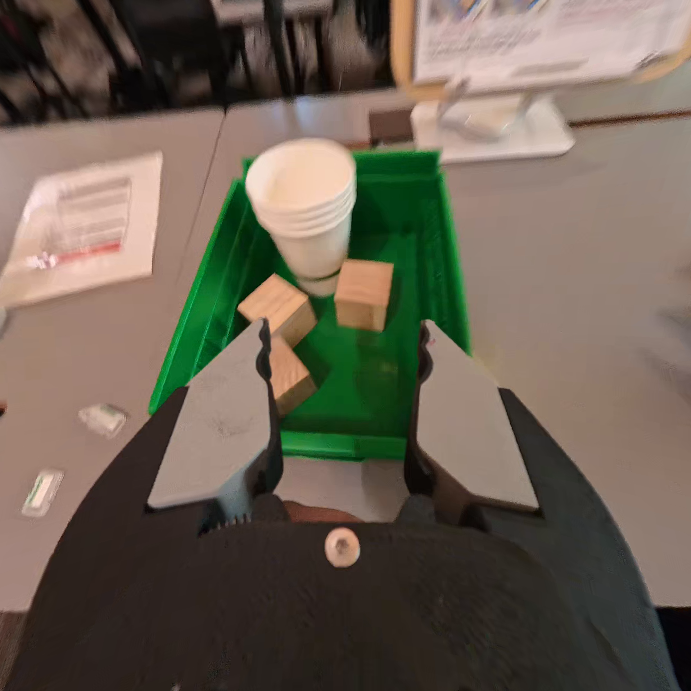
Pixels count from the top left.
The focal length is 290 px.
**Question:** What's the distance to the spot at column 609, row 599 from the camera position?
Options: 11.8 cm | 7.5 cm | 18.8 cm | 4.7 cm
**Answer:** 4.7 cm

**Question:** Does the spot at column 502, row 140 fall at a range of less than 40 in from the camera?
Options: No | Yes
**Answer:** Yes

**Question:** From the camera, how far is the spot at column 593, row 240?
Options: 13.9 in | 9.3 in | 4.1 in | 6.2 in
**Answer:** 13.9 in

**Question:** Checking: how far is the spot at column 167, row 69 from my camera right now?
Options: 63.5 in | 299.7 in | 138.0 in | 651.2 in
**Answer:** 63.5 in

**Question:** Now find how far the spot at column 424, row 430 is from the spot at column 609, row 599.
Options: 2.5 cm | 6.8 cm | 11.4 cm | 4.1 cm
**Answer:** 4.1 cm

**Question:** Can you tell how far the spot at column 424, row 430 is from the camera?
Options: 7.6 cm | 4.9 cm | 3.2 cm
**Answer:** 7.6 cm

